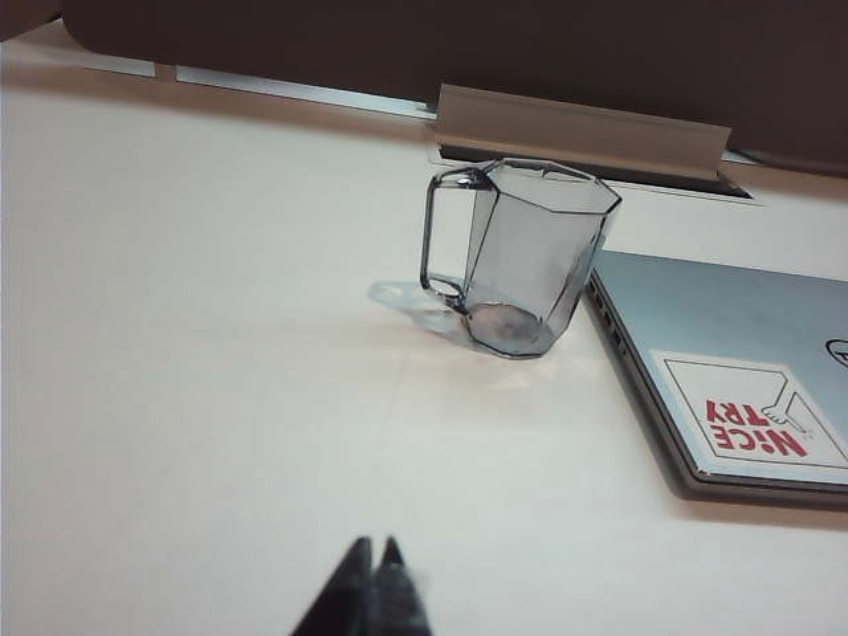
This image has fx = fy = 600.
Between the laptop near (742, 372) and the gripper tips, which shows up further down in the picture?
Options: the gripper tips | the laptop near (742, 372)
the gripper tips
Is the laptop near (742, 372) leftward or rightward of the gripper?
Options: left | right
right
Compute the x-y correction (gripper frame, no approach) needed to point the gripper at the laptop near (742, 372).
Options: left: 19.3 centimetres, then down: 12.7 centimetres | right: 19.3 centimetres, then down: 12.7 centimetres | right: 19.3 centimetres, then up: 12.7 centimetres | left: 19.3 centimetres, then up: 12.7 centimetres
right: 19.3 centimetres, then down: 12.7 centimetres
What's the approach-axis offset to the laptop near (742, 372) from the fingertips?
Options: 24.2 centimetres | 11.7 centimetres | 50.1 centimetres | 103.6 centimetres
24.2 centimetres
